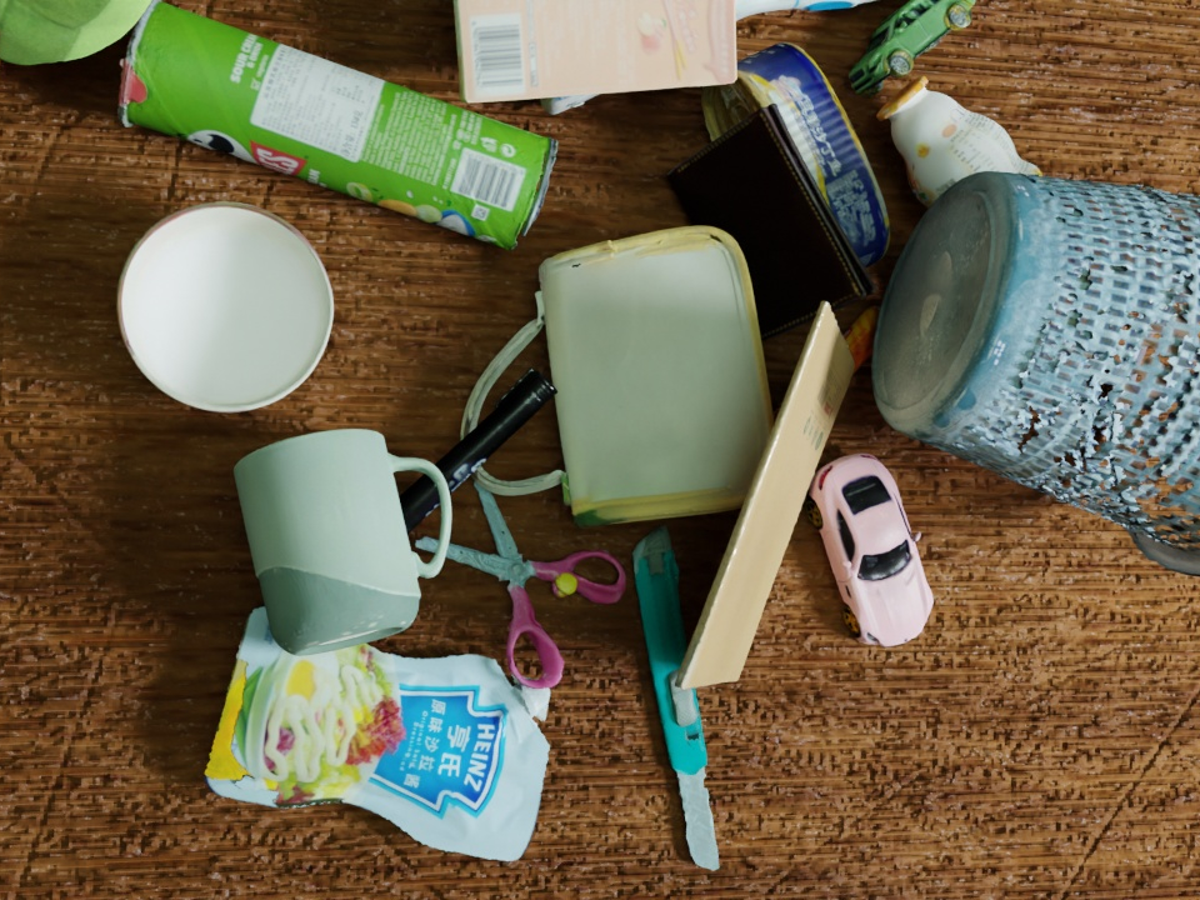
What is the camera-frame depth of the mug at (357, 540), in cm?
62.1
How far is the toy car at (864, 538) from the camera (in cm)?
70.8
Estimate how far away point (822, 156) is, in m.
0.668
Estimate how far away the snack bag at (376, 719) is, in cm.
65.2
